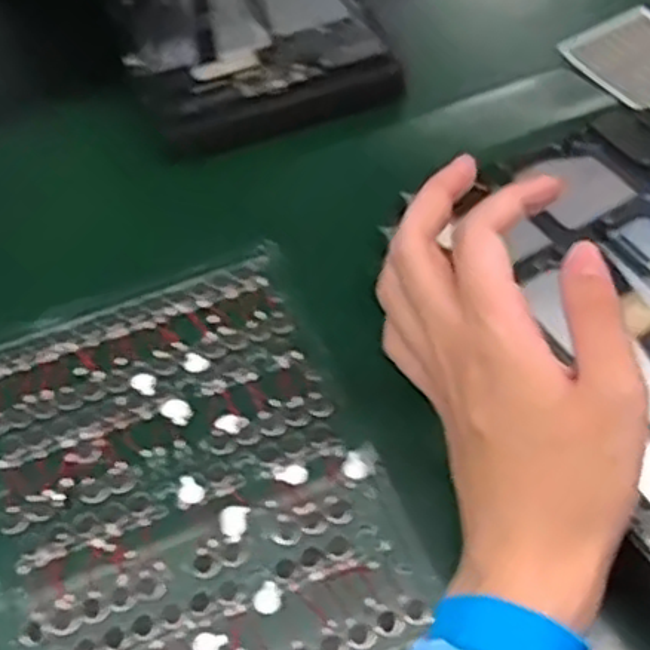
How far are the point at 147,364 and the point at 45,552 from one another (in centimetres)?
9.8

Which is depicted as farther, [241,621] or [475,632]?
[241,621]

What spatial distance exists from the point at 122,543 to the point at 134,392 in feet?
0.24

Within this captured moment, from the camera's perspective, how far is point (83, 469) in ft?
1.27

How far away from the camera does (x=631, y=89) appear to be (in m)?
0.52

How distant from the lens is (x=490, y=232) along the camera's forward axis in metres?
0.31

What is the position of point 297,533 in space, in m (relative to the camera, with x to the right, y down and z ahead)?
(-0.012, 0.087, 0.363)

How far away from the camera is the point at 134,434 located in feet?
1.30

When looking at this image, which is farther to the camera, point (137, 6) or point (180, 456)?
point (137, 6)

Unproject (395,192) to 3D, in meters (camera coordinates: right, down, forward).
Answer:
(0.042, -0.080, 0.521)

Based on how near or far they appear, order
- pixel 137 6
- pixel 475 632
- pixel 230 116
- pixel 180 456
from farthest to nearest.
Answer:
1. pixel 137 6
2. pixel 230 116
3. pixel 180 456
4. pixel 475 632

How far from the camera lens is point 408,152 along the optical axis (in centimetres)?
51.7

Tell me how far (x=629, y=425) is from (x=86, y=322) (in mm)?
263

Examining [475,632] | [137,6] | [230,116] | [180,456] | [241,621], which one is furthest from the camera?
[137,6]

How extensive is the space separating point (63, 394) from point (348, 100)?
23.8 cm

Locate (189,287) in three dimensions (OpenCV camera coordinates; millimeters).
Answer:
(-69, -19, 440)

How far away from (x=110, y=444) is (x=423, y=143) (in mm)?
256

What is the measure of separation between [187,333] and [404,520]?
0.461 ft

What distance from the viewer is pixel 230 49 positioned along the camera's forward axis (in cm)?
53.3

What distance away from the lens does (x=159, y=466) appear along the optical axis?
1.267 ft

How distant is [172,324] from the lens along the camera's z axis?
429mm

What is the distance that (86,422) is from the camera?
15.73 inches

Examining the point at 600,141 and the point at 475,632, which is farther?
the point at 600,141
